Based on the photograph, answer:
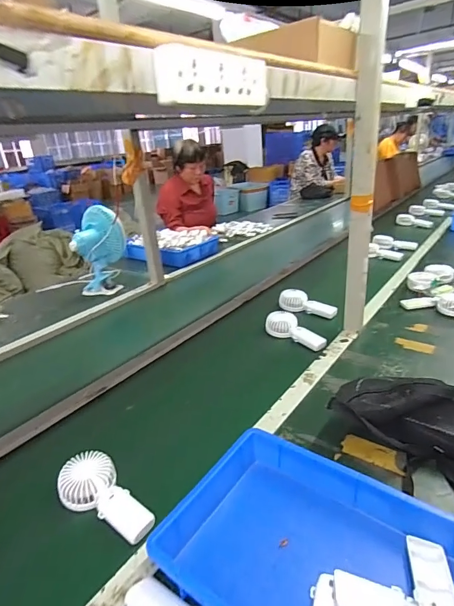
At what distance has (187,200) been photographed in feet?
7.777

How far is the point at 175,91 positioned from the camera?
376 mm

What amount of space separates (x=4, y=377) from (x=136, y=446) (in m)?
0.715

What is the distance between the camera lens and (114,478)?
619mm

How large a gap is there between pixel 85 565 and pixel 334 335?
0.752 m

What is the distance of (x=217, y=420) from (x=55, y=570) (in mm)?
342

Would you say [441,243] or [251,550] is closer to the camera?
[251,550]

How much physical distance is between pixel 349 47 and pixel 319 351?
2.252ft

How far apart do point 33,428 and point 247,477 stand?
46.9 cm

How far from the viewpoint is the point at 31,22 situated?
0.923 feet

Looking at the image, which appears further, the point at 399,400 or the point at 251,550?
the point at 399,400

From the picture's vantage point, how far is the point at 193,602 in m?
0.438

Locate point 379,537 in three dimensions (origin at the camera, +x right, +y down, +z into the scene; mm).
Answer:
(203, 313, 494)

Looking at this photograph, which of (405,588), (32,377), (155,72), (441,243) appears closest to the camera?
(155,72)

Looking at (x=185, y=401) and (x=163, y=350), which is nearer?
(x=185, y=401)

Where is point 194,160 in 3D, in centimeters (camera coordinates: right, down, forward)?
(-21.1, -91.4, 237.3)

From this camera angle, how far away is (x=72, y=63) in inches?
12.41

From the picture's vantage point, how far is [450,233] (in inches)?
79.49

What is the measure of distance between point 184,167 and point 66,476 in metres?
2.118

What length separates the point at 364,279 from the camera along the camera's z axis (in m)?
0.990

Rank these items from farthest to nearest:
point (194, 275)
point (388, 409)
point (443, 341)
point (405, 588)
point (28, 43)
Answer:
point (194, 275) > point (443, 341) > point (388, 409) > point (405, 588) > point (28, 43)

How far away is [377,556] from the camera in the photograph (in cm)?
47.4

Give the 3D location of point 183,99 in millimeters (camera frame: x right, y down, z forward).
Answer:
(-45, -211, 385)
